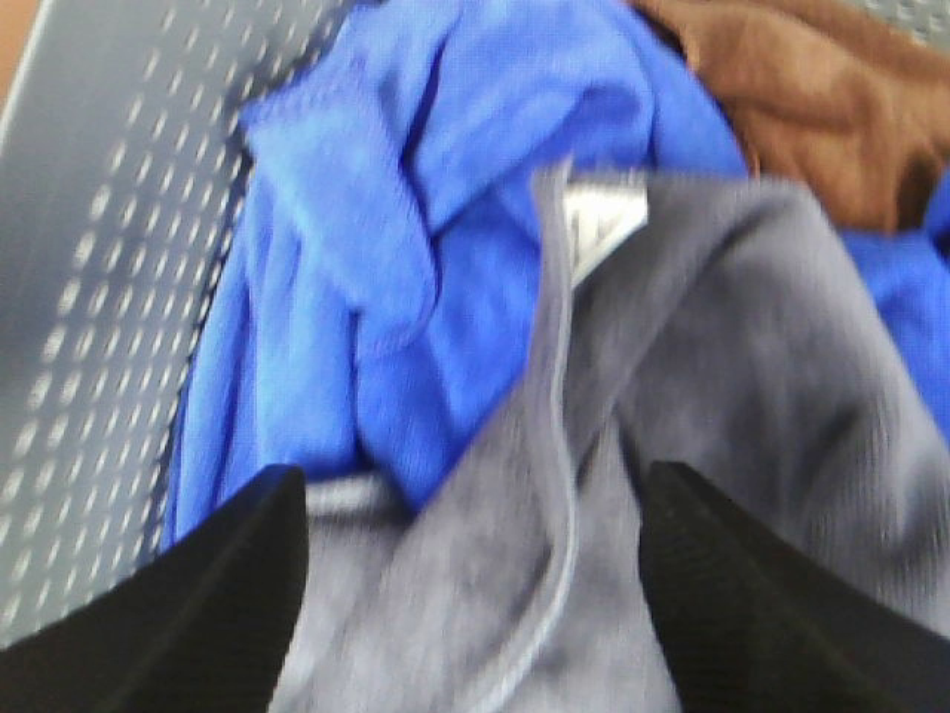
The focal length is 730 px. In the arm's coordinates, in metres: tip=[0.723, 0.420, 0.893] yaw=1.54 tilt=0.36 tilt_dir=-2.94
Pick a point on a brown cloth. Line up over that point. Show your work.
Brown cloth: pixel (817, 89)
Spot straight below the gripper: (489, 443)
Error right in the image ≈ 0.101 m
Error up in the image ≈ 0.108 m
Image right, in the arm's axes = (cos(yaw), sin(yaw)) = (cos(1.54), sin(1.54)) = (0.031, 1.000)
Image up, in the arm's axes = (-sin(yaw), cos(yaw)) = (-1.000, 0.031)
Move = error right * image right + error up * image up = 0.101 * (0.031, 1.000) + 0.108 * (-1.000, 0.031) = (-0.105, 0.104) m
Target = tip + move = (0.723, 0.420) + (-0.105, 0.104) = (0.618, 0.524) m
Distance to move = sqrt((-0.105)^2 + 0.104^2) = 0.148 m
Lined up before moving (within 0.02 m)? 0.148 >= 0.02, so no
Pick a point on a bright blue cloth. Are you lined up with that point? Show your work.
Bright blue cloth: pixel (403, 225)
Spot straight below the gripper: (489, 443)
Error right in the image ≈ -0.025 m
Error up in the image ≈ 0.057 m
Image right, in the arm's axes = (cos(yaw), sin(yaw)) = (cos(1.54), sin(1.54)) = (0.031, 1.000)
Image up, in the arm's axes = (-sin(yaw), cos(yaw)) = (-1.000, 0.031)
Move = error right * image right + error up * image up = -0.025 * (0.031, 1.000) + 0.057 * (-1.000, 0.031) = (-0.058, -0.023) m
Target = tip + move = (0.723, 0.420) + (-0.058, -0.023) = (0.665, 0.397) m
Distance to move = sqrt((-0.058)^2 + (-0.023)^2) = 0.062 m
Lined up (within 0.02 m)? 0.062 >= 0.02, so no
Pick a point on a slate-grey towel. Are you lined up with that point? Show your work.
Slate-grey towel: pixel (696, 431)
Spot straight below the gripper: (489, 443)
Error right in the image ≈ 0.055 m
Error up in the image ≈ 0.004 m
Image right, in the arm's axes = (cos(yaw), sin(yaw)) = (cos(1.54), sin(1.54)) = (0.031, 1.000)
Image up, in the arm's axes = (-sin(yaw), cos(yaw)) = (-1.000, 0.031)
Move = error right * image right + error up * image up = 0.055 * (0.031, 1.000) + 0.004 * (-1.000, 0.031) = (-0.002, 0.055) m
Target = tip + move = (0.723, 0.420) + (-0.002, 0.055) = (0.721, 0.475) m
Distance to move = sqrt((-0.002)^2 + 0.055^2) = 0.055 m
Lined up (within 0.02 m)? 0.055 >= 0.02, so no
